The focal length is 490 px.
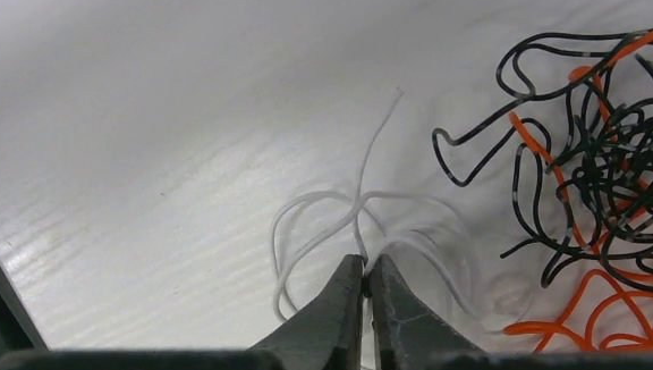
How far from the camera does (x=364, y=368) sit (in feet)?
0.30

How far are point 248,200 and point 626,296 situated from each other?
4.90 inches

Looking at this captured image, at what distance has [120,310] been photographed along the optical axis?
17.6 cm

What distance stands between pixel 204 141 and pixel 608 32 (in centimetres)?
13.2

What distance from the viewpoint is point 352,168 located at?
16.0 cm

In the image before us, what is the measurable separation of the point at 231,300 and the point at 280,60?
82 millimetres

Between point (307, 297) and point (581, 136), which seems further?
point (307, 297)

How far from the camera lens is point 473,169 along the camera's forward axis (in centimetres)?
15.3

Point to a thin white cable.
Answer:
(315, 211)

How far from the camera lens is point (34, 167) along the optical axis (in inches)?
6.95

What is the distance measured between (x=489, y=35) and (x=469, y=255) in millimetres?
70

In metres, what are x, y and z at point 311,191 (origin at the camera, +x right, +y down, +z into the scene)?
(-0.005, 0.002, 0.162)

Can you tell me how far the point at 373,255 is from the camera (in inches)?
6.31

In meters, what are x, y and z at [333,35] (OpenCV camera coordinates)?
(0.003, -0.047, 0.157)

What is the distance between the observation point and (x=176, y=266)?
0.17 meters

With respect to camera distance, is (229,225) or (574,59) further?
(229,225)

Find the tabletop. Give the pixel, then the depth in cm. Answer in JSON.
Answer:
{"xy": [119, 69], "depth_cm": 16.9}

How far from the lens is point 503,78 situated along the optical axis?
149 mm
